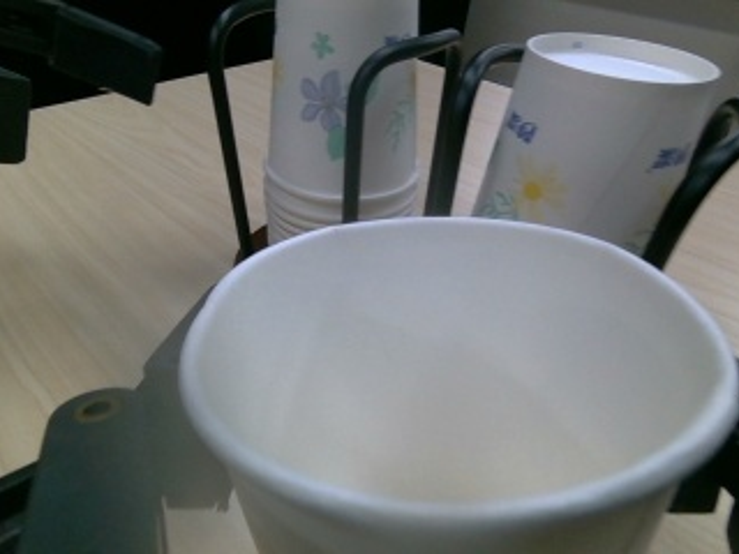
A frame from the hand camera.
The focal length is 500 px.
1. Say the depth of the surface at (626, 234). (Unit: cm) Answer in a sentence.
The camera is separated from the surface at (626, 234) by 14.8 cm.
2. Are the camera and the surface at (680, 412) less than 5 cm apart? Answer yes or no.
no
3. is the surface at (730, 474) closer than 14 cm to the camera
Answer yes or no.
yes
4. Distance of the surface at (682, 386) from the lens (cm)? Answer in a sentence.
In this image, the depth of the surface at (682, 386) is roughly 6.9 cm.
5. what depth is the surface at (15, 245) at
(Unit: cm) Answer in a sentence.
Judging by eye, the surface at (15, 245) is 28.3 cm from the camera.
